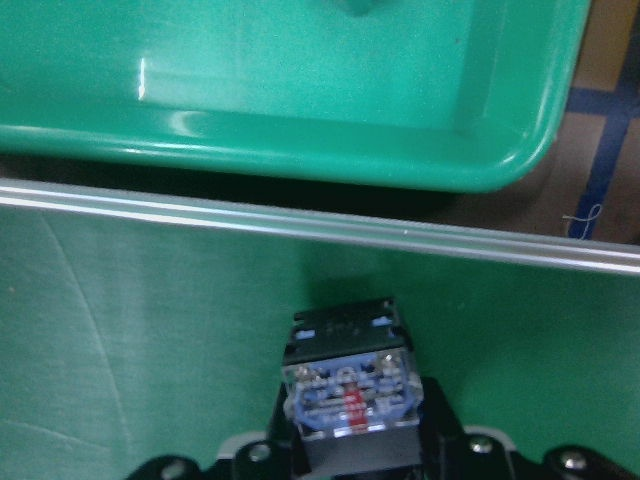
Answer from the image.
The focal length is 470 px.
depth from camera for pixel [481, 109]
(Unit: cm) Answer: 19.0cm
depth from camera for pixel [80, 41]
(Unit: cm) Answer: 19.0cm
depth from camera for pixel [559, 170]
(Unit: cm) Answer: 20.2cm
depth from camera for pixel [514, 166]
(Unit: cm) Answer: 17.6cm
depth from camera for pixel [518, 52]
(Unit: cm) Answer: 17.5cm
